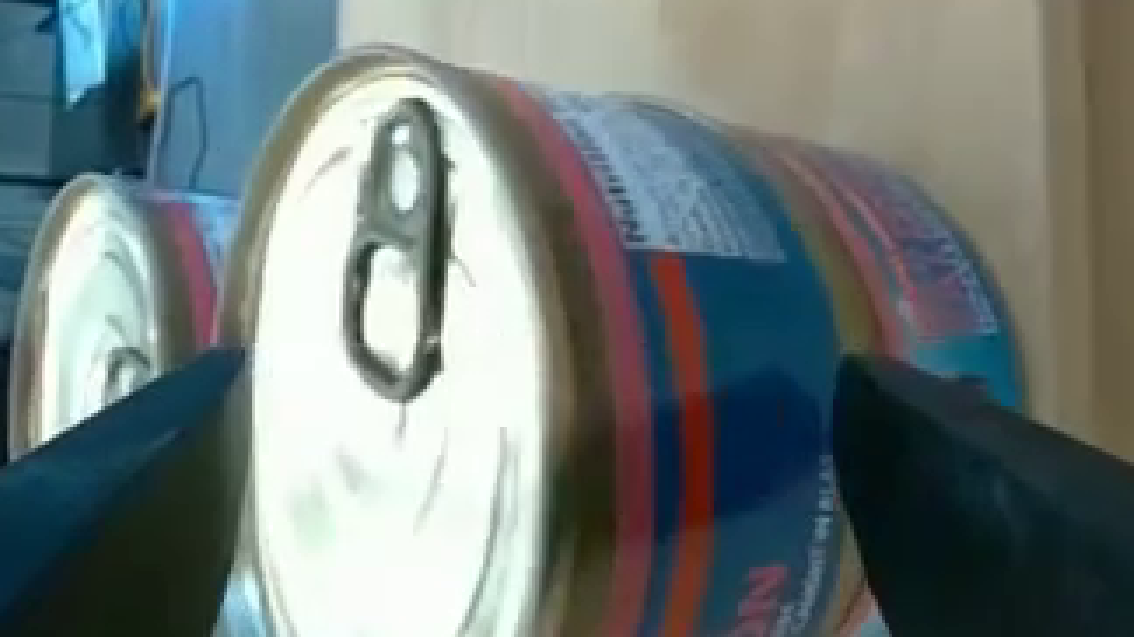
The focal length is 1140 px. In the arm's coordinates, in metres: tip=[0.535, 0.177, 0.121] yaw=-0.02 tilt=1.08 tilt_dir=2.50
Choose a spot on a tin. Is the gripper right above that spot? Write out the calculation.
Tin: at (134, 239)
Going straight down, the gripper lands at: (554, 399)
Error right in the image: about -0.100 m
Error up in the image: about 0.028 m
Image right, in the arm's axes = (cos(yaw), sin(yaw)) = (cos(-0.02), sin(-0.02)) = (1.000, -0.020)
Image up, in the arm's axes = (-sin(yaw), cos(yaw)) = (0.020, 1.000)
Move = error right * image right + error up * image up = -0.100 * (1.000, -0.020) + 0.028 * (0.020, 1.000) = (-0.099, 0.030) m
Goal = tip + move = (0.535, 0.177) + (-0.099, 0.030) = (0.436, 0.207) m
Distance to move = sqrt((-0.099)^2 + 0.030^2) = 0.103 m
Lined up (within 0.02 m)? 0.103 >= 0.02, so no
